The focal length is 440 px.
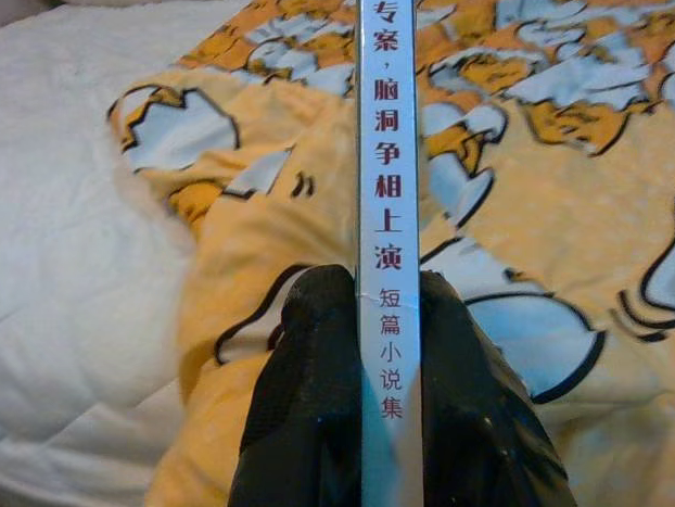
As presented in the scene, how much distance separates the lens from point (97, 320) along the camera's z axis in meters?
0.36

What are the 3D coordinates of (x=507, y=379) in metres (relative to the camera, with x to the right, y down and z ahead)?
(0.026, 0.019, 0.067)

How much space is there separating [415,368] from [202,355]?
238 mm

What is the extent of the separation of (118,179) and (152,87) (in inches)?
4.66

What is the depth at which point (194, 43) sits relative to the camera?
0.90m

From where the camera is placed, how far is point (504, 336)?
257 mm

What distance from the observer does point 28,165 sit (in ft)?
1.89

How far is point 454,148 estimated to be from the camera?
0.45 metres

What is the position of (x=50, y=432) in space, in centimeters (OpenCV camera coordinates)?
(-22.1, 13.8, 33.8)

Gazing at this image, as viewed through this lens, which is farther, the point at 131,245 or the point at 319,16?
the point at 319,16

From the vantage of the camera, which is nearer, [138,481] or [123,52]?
[138,481]

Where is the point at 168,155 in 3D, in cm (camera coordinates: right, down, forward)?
(-17.6, -10.2, 46.2)

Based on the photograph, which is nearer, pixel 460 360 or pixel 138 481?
pixel 460 360

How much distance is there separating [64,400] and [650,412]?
0.40m

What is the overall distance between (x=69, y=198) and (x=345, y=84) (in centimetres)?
38.1

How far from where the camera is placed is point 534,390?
22.8 cm

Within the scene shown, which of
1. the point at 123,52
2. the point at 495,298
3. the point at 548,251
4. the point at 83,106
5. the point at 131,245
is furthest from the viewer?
the point at 123,52

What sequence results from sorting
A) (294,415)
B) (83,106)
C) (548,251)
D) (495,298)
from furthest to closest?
(83,106)
(548,251)
(495,298)
(294,415)

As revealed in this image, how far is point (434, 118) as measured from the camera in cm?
50.9

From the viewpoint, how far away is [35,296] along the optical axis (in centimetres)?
39.6

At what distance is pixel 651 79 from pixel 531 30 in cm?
25.3

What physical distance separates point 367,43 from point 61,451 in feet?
1.25

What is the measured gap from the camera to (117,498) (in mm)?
296
